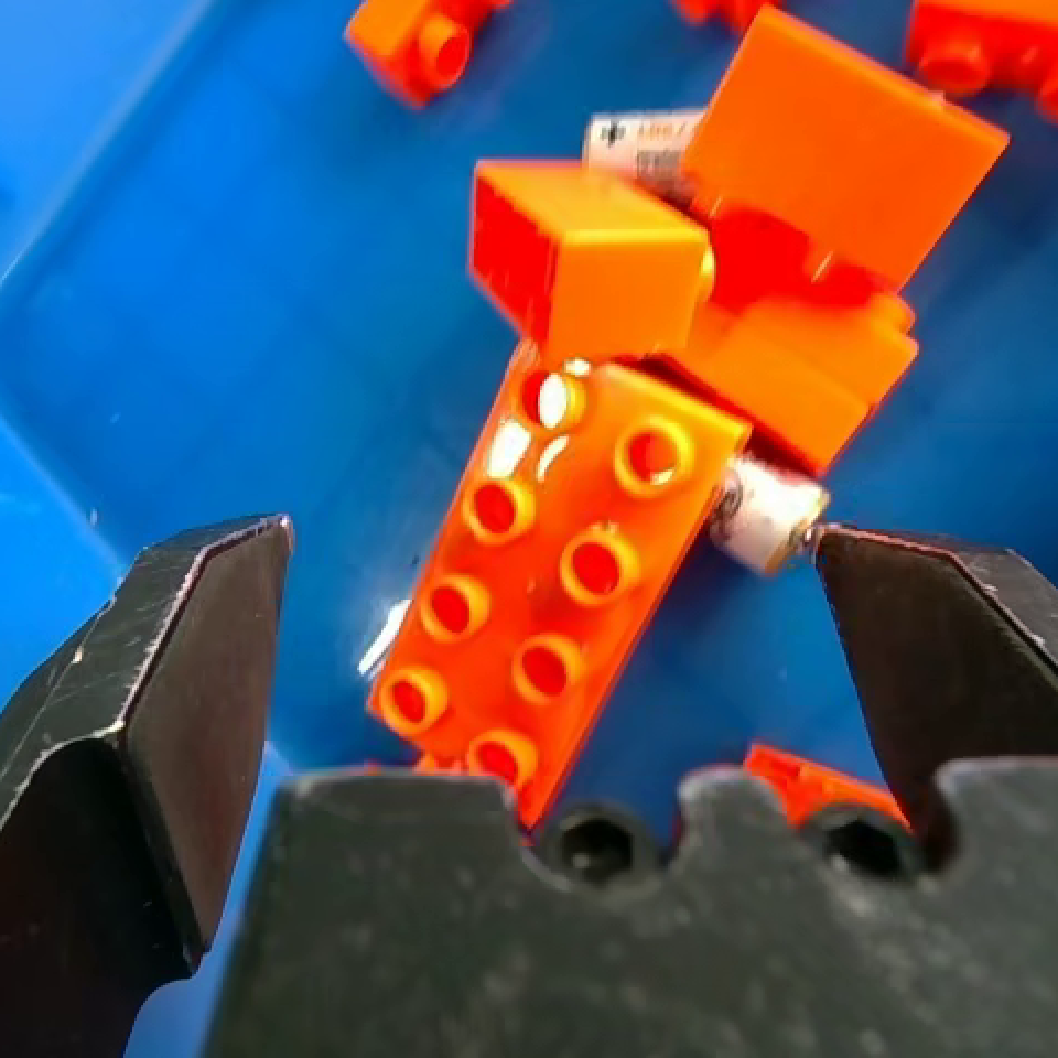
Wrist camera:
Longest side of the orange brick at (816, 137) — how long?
~3.2 cm

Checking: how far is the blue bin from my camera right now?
~17.6 cm

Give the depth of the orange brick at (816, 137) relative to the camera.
~10.5 cm

